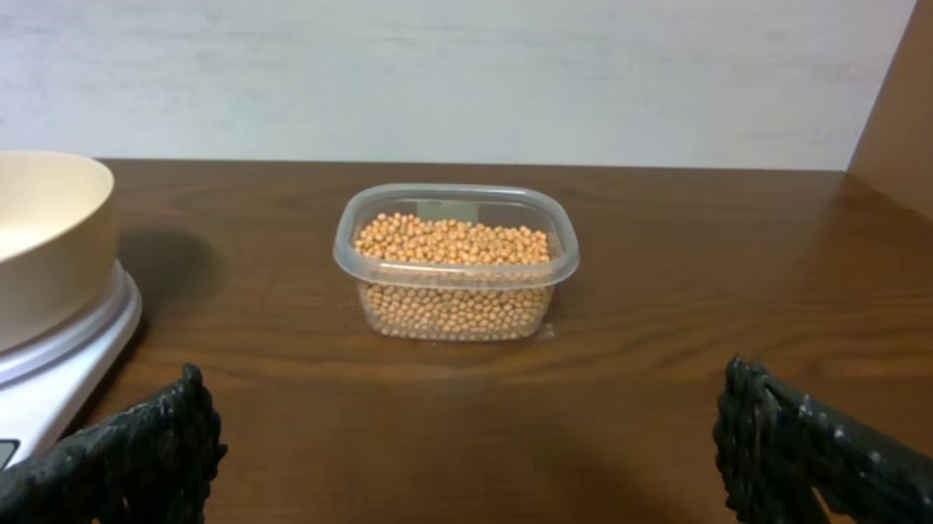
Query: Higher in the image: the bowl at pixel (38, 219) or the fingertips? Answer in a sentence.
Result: The bowl at pixel (38, 219) is higher in the image.
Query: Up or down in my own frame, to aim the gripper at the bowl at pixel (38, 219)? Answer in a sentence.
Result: For pointing at the bowl at pixel (38, 219), the required vertical shift in the end effector's frame is down.
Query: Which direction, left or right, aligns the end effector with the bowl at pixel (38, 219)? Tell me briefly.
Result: Left for the bowl at pixel (38, 219).
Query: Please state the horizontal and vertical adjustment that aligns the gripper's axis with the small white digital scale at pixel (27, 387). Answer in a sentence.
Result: The in-plane displacement from the gripper axis to the small white digital scale at pixel (27, 387) amounts to 23.5 centimeters left and 11.7 centimeters down.
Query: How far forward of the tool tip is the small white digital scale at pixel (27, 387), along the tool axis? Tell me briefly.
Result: The small white digital scale at pixel (27, 387): 14.3 centimeters.
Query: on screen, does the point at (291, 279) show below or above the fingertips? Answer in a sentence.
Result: In the photo, the point at (291, 279) is above the fingertips.
